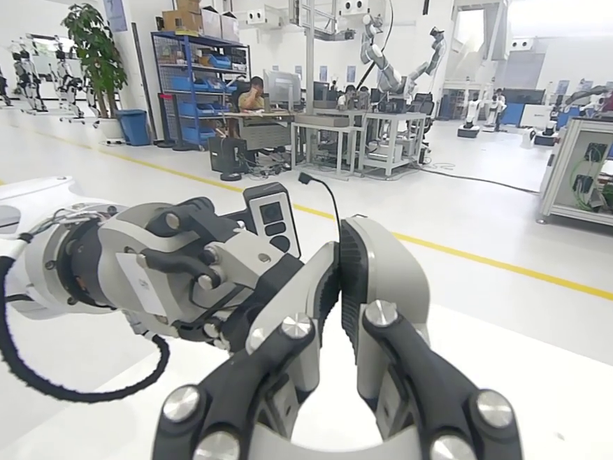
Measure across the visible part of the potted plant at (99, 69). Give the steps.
Actual size ≈ 55.5 cm
Endpoints: (84, 75), (122, 61)
Size in pixels = √((122 - 84)² + (75 - 61)²) = 40 px
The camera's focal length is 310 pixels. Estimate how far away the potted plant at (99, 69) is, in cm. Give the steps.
Depth = focal length · actual size / size in pixels = 310 · 55.5 / 40 = 430.1 cm
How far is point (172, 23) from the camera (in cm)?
405.3
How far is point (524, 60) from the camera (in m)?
6.249
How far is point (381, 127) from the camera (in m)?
4.033
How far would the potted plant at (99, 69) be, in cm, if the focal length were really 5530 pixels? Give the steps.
Depth = focal length · actual size / size in pixels = 5530 · 55.5 / 40 = 7672.9 cm
